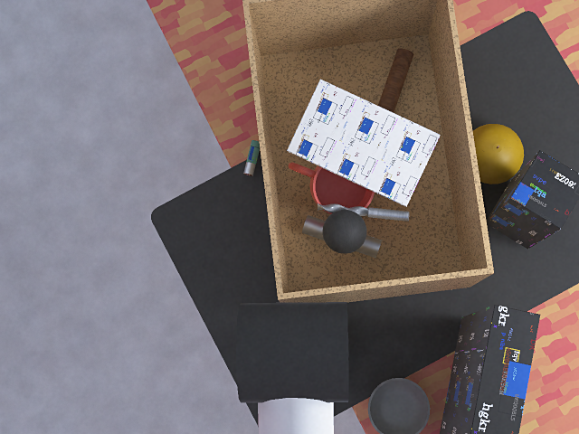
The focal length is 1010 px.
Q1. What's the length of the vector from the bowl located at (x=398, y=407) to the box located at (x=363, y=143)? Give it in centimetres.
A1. 38 cm.

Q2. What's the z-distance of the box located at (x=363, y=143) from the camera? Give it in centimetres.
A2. 127 cm.

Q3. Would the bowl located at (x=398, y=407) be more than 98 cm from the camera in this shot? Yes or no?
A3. Yes.

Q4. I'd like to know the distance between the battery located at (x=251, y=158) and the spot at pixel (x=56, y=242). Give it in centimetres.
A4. 81 cm.

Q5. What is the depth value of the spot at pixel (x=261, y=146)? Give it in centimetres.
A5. 124 cm.

